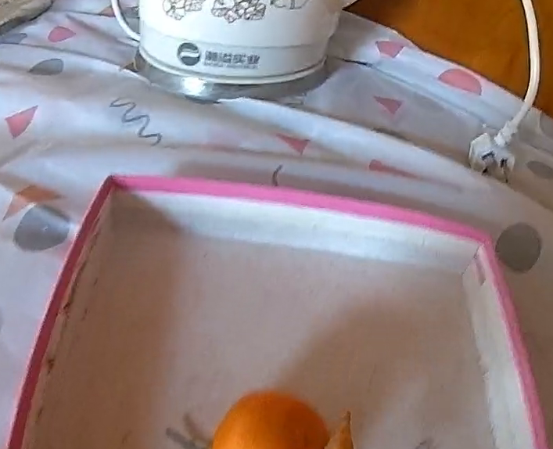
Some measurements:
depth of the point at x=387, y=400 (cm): 18.3
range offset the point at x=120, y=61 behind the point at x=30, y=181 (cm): 11.4
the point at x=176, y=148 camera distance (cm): 27.4
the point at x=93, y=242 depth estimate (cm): 19.8
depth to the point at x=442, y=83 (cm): 38.9
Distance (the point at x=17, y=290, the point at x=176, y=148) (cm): 11.9
